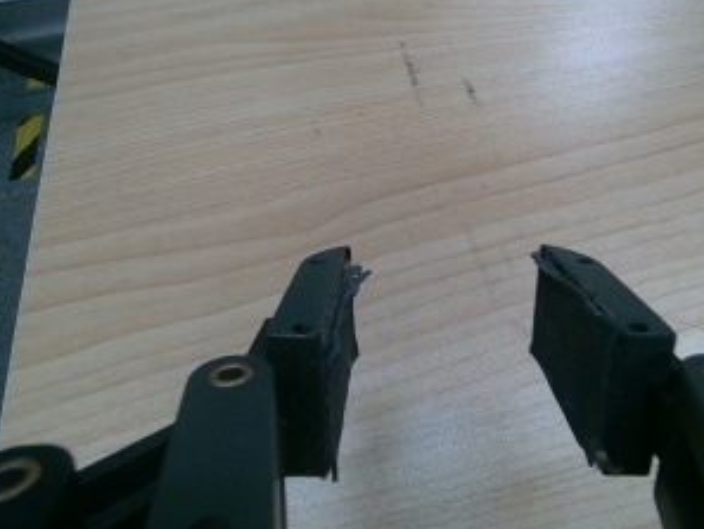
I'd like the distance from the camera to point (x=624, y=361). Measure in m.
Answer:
Around 0.070 m.
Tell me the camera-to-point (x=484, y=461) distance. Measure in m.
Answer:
Around 0.131 m.
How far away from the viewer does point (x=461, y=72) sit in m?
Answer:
Around 0.210 m.
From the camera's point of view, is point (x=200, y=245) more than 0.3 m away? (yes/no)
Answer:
No.
